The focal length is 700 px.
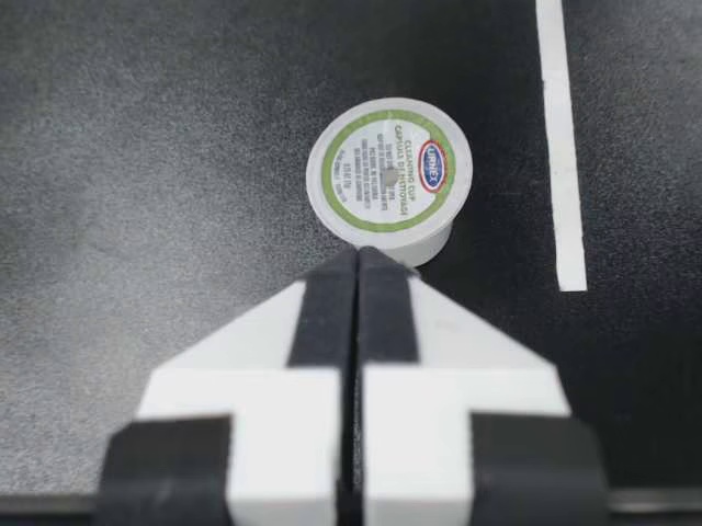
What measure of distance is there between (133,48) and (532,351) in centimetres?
19.4

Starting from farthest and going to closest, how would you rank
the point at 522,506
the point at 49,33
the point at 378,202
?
the point at 49,33
the point at 378,202
the point at 522,506

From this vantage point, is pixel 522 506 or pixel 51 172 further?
pixel 51 172

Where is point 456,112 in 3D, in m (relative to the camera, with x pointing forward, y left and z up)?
(0.246, -0.038, 0.057)

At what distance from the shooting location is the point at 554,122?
0.241 meters

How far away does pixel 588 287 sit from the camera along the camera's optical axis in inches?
8.59

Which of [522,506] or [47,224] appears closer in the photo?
[522,506]

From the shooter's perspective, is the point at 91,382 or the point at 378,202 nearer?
the point at 378,202

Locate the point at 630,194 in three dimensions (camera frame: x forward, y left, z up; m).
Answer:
(0.228, -0.092, 0.026)

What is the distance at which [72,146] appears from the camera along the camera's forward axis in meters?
0.269

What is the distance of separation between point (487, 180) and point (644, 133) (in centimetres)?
5.5

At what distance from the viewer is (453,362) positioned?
7.4cm

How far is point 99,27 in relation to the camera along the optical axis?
28.8cm

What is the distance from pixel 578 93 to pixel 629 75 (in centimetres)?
1.9

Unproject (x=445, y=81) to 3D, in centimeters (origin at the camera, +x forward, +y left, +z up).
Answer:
(25.0, -3.5, 6.9)

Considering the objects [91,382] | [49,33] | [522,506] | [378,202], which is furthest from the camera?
[49,33]

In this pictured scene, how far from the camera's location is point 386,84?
254 millimetres

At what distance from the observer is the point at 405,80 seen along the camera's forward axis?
0.253 meters

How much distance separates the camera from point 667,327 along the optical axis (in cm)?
21.1

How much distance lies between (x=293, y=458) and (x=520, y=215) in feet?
0.598

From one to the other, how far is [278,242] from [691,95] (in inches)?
5.89

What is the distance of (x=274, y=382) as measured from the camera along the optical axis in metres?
0.071

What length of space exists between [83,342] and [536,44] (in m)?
0.192
